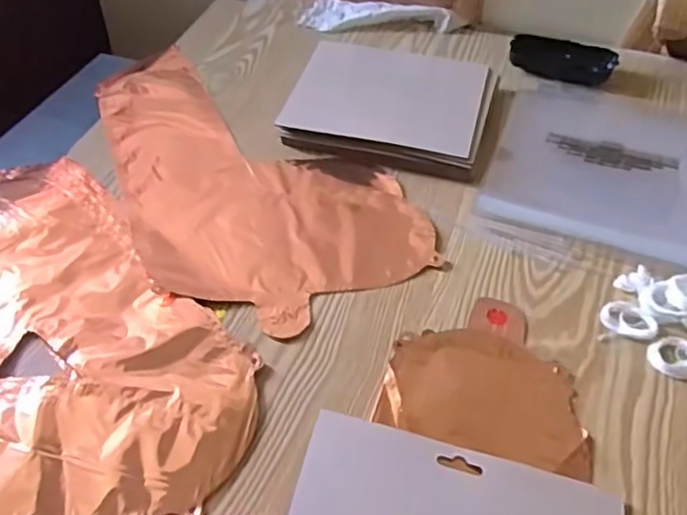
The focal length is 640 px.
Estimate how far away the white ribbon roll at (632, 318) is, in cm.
48.4
